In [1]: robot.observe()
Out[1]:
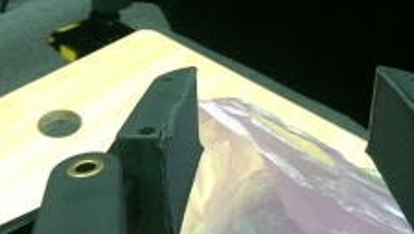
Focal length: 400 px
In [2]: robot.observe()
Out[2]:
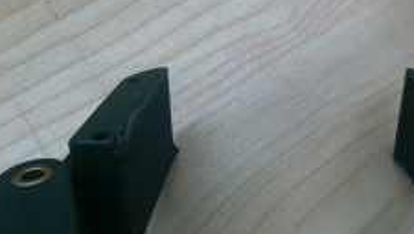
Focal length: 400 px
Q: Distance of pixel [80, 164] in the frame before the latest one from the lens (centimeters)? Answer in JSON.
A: {"result_cm": 7.4}
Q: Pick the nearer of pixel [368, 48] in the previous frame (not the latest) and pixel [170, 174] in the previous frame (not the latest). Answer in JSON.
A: {"result": "pixel [170, 174] in the previous frame (not the latest)"}
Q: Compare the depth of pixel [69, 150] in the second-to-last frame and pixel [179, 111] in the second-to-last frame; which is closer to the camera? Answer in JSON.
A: {"result": "pixel [179, 111] in the second-to-last frame"}
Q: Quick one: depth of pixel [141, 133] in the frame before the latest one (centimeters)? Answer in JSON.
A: {"result_cm": 7.8}
